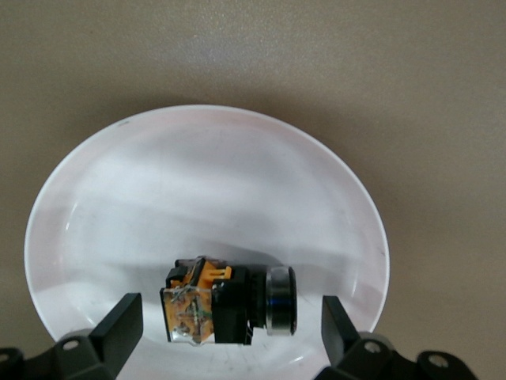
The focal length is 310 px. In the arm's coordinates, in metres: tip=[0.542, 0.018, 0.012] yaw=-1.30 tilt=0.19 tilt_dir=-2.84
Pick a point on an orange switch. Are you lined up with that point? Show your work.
Orange switch: at (224, 300)
Where the gripper would land: (234, 302)
Gap right in the picture ≈ -0.004 m
Gap up in the picture ≈ 0.013 m
Picture right, in the arm's axes = (cos(yaw), sin(yaw)) = (cos(-1.30), sin(-1.30)) = (0.267, -0.964)
Picture up, in the arm's axes = (-sin(yaw), cos(yaw)) = (0.964, 0.267)
Move = gap right × picture right + gap up × picture up = -0.004 × (0.267, -0.964) + 0.013 × (0.964, 0.267) = (0.011, 0.007) m
Goal = tip + move = (0.542, 0.018) + (0.011, 0.007) = (0.553, 0.025) m
Distance to move = √(0.011² + 0.007²) = 0.013 m
Lined up (within 0.02 m)? 0.013 < 0.02, so yes
